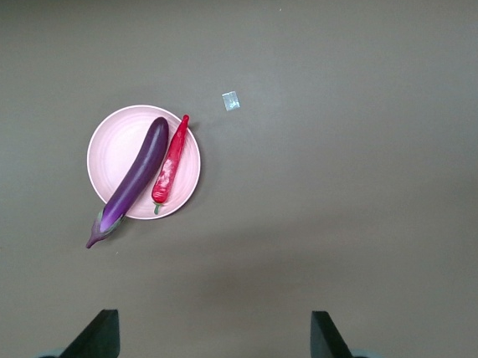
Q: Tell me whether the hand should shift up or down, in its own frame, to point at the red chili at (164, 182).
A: up
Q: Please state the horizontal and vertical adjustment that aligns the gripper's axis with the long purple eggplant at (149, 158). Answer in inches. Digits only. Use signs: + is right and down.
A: [-5, -4]
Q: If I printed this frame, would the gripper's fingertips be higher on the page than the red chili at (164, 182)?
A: no
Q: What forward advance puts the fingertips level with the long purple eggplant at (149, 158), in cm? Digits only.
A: 38
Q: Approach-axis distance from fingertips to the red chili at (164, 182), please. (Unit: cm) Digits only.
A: 40
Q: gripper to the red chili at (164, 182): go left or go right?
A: left
